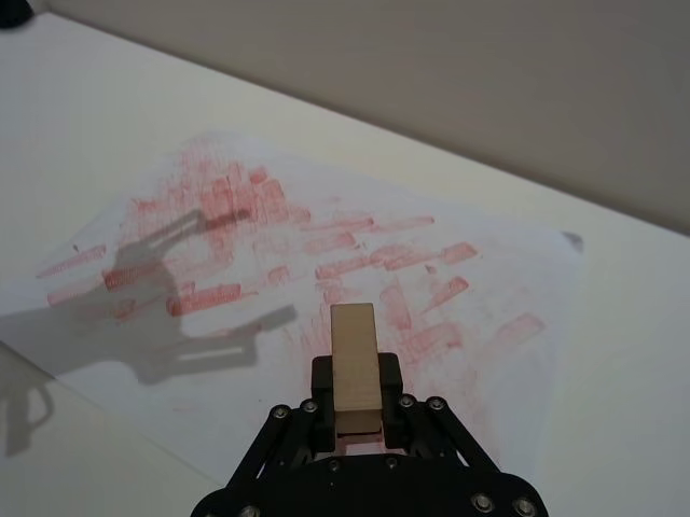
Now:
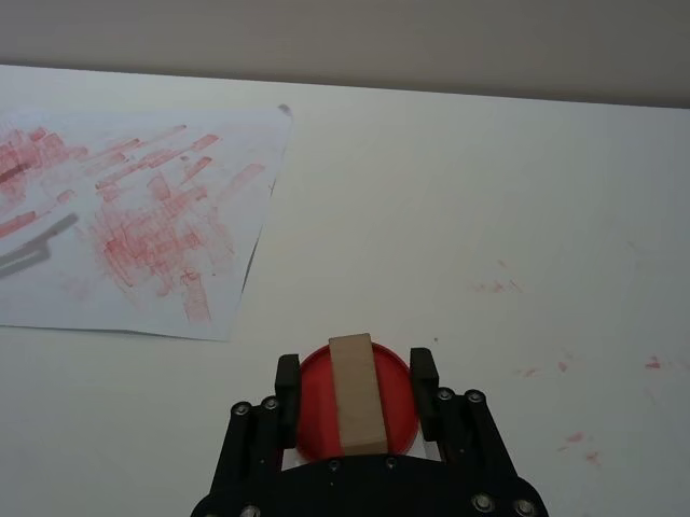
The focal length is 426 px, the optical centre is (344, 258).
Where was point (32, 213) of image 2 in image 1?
[238, 287]
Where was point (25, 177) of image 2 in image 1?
[236, 230]
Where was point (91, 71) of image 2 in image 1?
[326, 109]
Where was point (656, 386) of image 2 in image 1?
out of view
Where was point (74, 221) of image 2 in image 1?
[288, 320]
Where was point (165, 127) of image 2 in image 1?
[410, 215]
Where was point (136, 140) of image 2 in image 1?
[370, 220]
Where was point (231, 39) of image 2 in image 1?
[523, 125]
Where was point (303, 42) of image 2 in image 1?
[628, 159]
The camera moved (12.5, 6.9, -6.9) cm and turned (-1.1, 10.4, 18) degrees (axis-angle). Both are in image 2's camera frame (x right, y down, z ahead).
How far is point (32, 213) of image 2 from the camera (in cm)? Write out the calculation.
In image 1: (238, 287)
Lens distortion: small
Without the rotation = (238, 287) rotated by (1.1, -10.4, -18) degrees = (167, 326)
Disparity in x = 167 - 32 = 135 px
Pixels from centre = 167 - 344 = -177 px
Depth = (focal length * move right - pixels from centre * move ahead) / disparity = (426 * 12.5 - (-177) * (-6.9)) / 135 = (5325 - 1221.3) / 135 = 4103.7 / 135 = 30.4 cm
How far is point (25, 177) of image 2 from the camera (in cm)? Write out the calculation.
In image 1: (236, 230)
Lens distortion: small
Without the rotation = (236, 230) rotated by (1.1, -10.4, -18) degrees = (145, 269)
Disparity in x = 145 - 25 = 120 px
Pixels from centre = 145 - 344 = -199 px
Depth = (focal length * move right - pixels from centre * move ahead) / disparity = (426 * 12.5 - (-199) * (-6.9)) / 120 = (5325 - 1373.1) / 120 = 3951.9 / 120 = 32.9 cm
